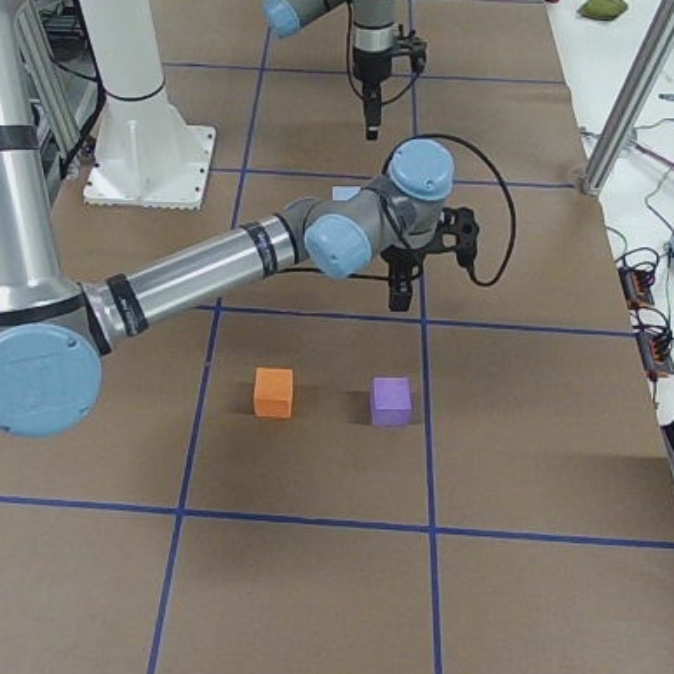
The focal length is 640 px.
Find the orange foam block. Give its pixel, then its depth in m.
(274, 387), 1.076 m
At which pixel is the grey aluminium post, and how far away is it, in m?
(662, 46), 1.138 m
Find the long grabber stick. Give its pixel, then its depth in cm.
(653, 155), 165.1 cm
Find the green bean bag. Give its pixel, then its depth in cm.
(599, 4), 203.9 cm
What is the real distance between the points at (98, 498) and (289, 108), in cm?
105.7
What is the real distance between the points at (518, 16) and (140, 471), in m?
1.660
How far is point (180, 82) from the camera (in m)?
1.664
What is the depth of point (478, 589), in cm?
95.4
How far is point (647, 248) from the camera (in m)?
1.478
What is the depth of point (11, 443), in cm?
108.7
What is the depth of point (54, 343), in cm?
59.6
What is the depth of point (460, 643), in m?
0.910
